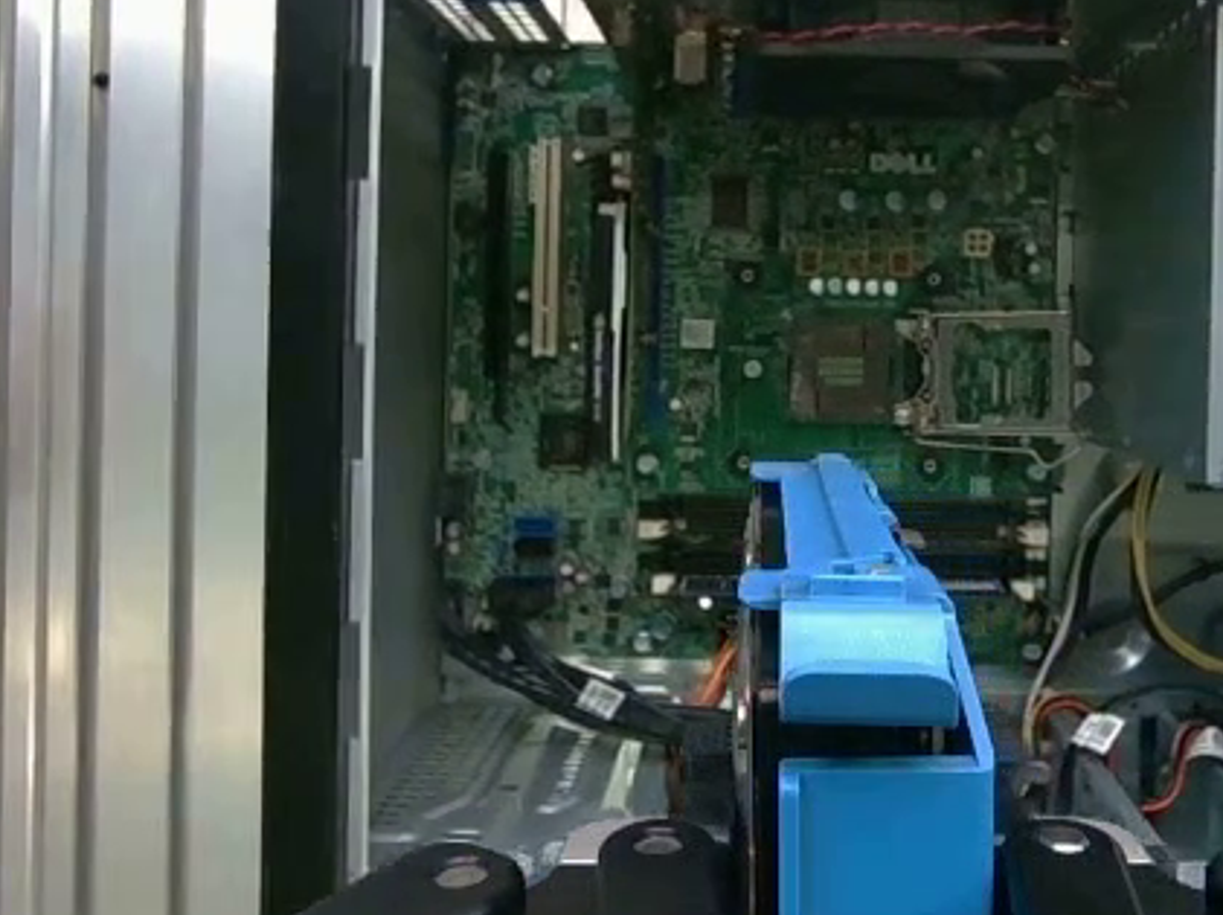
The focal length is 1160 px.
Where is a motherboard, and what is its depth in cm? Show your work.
Pixel: (710, 277)
Endpoints: (451, 339), (1072, 349)
Apparent size = √((1072 - 451)² + (349 - 339)²) = 621 px
True size ≈ 24.5 cm
Depth = focal length · true size / apparent size = 1160 · 24.5 / 621 = 45.8 cm
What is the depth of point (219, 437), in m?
0.482
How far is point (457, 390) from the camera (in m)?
0.460
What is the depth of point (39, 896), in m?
0.481
